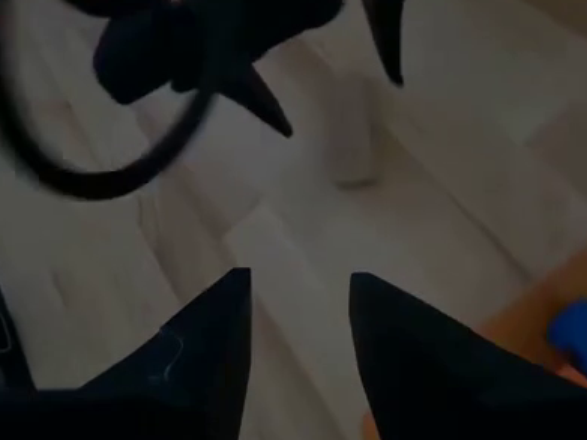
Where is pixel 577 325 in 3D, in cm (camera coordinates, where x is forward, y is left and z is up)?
(22.6, -12.5, -4.7)

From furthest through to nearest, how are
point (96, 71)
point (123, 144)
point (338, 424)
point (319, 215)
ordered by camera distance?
point (123, 144), point (319, 215), point (338, 424), point (96, 71)

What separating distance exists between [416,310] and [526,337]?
0.209 m

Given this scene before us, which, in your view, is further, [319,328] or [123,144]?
[123,144]

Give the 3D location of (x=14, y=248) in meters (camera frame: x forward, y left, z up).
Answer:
(0.425, 0.253, -0.026)

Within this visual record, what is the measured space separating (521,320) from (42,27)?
19.92 inches

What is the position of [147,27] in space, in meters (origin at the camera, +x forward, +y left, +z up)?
(0.217, 0.067, 0.088)

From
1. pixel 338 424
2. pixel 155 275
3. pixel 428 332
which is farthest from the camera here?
pixel 155 275

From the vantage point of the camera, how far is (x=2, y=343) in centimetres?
38.0

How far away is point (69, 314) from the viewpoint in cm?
38.2

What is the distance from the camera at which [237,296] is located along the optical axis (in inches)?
3.50

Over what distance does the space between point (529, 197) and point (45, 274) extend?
36.7cm

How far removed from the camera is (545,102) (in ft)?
0.933

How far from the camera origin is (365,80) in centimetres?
32.9

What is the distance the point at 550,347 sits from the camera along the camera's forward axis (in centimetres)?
25.7

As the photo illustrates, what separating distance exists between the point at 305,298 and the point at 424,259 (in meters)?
0.076

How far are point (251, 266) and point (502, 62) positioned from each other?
202mm

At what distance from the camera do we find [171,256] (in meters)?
0.357

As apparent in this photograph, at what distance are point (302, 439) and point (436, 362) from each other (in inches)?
9.88

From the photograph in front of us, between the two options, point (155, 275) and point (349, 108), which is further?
point (155, 275)

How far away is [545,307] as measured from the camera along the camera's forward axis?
0.861ft

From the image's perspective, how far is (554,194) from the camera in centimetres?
27.3

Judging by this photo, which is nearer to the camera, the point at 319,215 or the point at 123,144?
the point at 319,215
